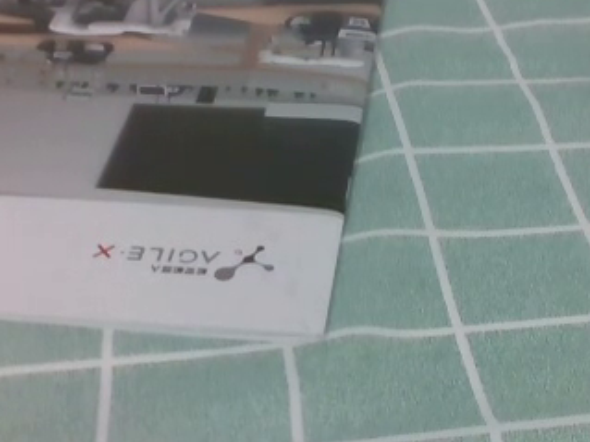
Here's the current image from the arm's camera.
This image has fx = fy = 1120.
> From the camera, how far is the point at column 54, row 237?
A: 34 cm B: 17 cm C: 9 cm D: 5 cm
A
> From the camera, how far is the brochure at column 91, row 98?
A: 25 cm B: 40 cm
B
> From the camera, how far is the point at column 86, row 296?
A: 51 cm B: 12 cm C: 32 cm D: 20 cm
C
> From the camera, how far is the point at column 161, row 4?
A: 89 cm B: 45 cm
B
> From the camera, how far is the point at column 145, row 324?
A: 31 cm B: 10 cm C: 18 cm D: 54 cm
A
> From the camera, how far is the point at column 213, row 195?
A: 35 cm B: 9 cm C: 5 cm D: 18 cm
A
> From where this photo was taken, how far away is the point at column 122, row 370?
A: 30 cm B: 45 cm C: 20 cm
A
